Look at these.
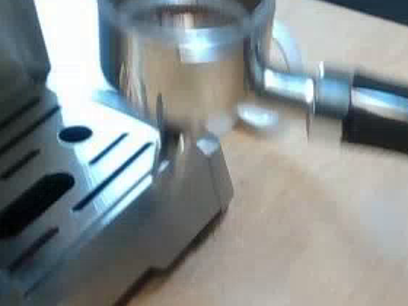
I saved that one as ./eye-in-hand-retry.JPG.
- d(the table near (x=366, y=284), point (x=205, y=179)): 10.4 cm.
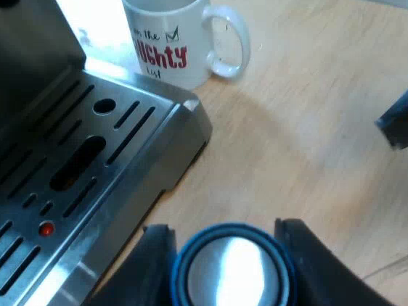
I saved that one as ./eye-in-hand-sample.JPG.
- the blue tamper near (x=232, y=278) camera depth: 8.8 cm.
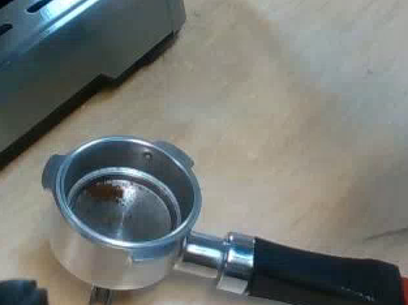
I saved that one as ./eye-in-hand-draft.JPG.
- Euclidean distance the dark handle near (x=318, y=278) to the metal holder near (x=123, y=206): 9.0 cm.
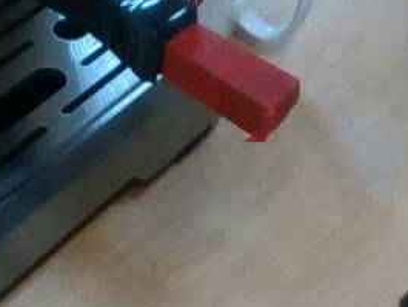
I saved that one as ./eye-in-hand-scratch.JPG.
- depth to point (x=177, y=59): 32.6 cm.
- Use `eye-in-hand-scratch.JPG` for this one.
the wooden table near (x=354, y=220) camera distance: 49.7 cm.
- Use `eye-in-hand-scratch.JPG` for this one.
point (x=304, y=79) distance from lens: 56.9 cm.
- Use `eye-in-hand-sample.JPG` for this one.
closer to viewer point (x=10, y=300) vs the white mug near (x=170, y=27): Point (x=10, y=300).
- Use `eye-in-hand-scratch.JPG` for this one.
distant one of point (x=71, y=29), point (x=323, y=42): Point (x=323, y=42).
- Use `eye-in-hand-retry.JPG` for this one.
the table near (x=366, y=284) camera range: 47.5 cm.
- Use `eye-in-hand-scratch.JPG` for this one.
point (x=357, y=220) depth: 49.7 cm.
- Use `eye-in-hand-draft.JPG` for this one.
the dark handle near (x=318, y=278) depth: 34.0 cm.
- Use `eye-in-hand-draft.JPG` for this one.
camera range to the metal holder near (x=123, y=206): 33.7 cm.
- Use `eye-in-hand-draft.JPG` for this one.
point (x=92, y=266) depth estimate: 31.0 cm.
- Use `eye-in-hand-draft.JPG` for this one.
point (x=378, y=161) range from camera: 43.7 cm.
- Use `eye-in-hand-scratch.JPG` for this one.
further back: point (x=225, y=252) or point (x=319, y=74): Point (x=319, y=74).
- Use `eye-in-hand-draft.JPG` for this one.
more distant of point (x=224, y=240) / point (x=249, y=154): Point (x=249, y=154).
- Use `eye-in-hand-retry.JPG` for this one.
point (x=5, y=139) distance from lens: 47.9 cm.
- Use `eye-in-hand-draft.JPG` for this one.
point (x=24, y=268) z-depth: 36.4 cm.
